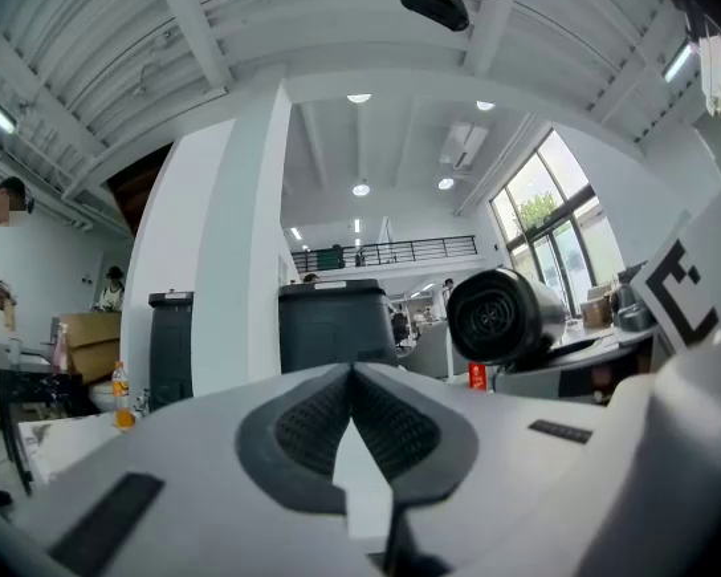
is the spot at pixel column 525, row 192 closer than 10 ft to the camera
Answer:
no
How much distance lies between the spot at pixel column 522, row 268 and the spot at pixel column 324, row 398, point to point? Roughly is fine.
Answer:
23 ft
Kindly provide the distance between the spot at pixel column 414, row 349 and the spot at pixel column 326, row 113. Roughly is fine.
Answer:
18 ft
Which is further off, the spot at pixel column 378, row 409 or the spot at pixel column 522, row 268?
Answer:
the spot at pixel column 522, row 268
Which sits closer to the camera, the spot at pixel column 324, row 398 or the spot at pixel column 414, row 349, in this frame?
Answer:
the spot at pixel column 324, row 398
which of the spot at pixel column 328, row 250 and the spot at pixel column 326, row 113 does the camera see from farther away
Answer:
the spot at pixel column 328, row 250
